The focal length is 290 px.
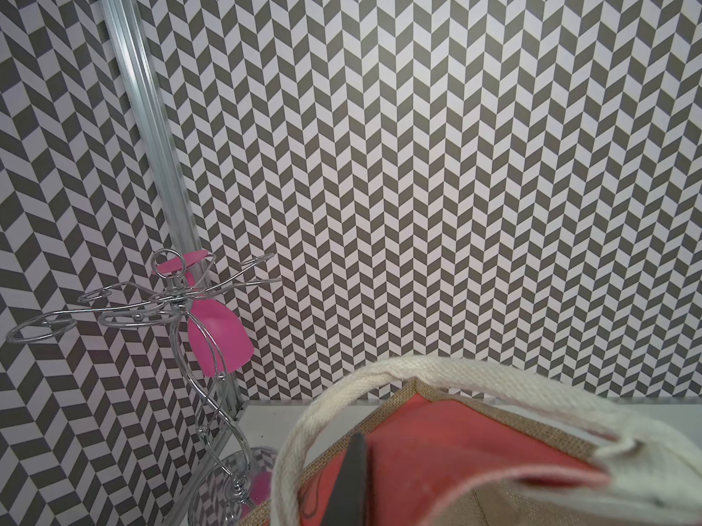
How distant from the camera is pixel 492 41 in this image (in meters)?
0.418

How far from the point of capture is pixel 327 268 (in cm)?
53.3

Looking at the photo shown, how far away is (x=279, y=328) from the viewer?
57.6 cm

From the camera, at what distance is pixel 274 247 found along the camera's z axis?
1.733 feet

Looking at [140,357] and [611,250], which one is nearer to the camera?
[140,357]

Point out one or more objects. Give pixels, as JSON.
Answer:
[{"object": "tote bag", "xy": [479, 459]}]

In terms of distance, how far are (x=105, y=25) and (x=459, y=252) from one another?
59.3 cm

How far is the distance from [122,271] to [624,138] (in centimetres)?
75.0

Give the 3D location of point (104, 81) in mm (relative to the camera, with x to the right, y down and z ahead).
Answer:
(-331, -227, 412)

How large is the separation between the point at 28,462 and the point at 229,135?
17.63 inches

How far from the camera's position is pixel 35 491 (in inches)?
11.94

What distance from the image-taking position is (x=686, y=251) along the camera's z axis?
48.1 cm

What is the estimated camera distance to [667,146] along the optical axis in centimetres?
43.8

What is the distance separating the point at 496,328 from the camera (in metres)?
0.547

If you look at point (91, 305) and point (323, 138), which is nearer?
point (91, 305)

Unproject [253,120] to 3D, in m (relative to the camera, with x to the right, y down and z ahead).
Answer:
(-0.149, -0.205, 0.469)

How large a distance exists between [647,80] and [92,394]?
836 millimetres

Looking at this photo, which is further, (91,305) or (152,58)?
(152,58)
